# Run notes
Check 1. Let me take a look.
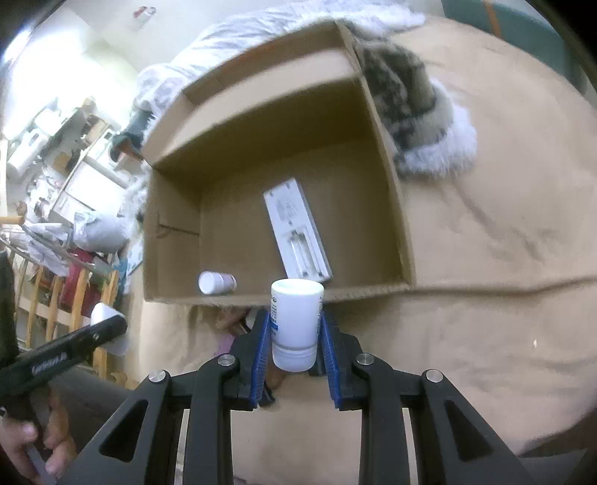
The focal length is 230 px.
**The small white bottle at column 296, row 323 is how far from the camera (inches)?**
4 in

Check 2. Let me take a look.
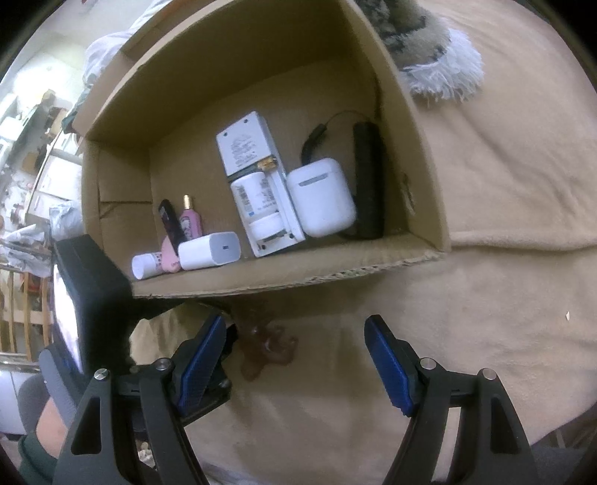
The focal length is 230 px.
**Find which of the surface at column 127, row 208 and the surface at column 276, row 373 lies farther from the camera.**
the surface at column 127, row 208

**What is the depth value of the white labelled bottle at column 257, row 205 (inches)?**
6 in

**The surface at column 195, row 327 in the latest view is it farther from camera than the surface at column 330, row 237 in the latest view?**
yep

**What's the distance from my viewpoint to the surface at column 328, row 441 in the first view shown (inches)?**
7 in

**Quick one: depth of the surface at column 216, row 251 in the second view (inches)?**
7 in

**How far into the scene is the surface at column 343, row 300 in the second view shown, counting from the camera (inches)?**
6 in

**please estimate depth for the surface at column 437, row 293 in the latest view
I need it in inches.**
5 in

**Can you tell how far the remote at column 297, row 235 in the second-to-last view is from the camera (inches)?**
10 in

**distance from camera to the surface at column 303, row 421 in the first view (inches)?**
7 in

